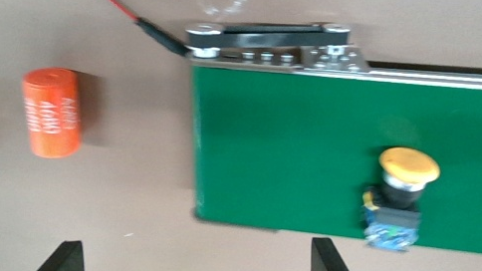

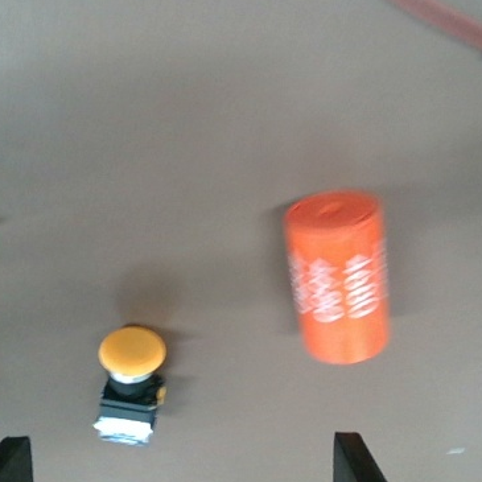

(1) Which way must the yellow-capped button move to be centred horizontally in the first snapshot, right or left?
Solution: left
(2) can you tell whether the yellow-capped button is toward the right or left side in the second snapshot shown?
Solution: left
